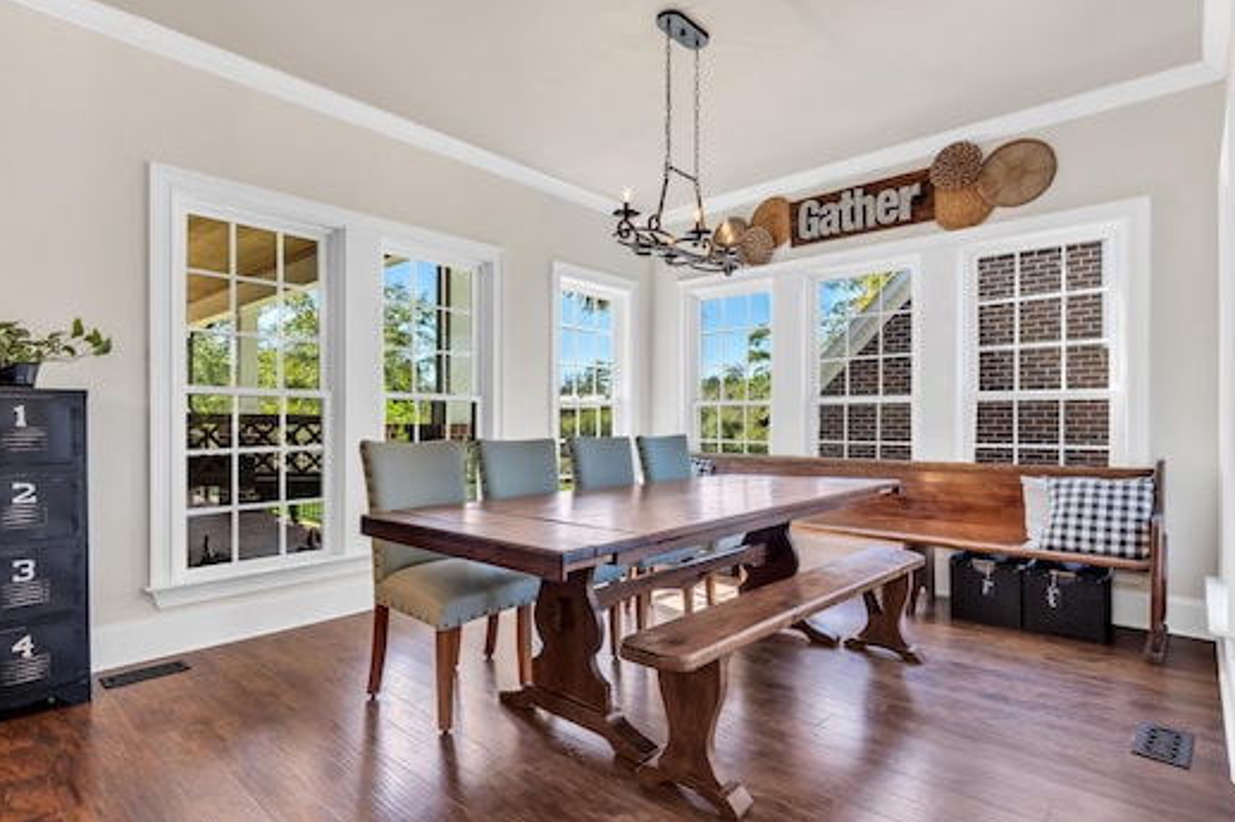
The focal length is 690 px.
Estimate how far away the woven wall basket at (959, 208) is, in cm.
421.9
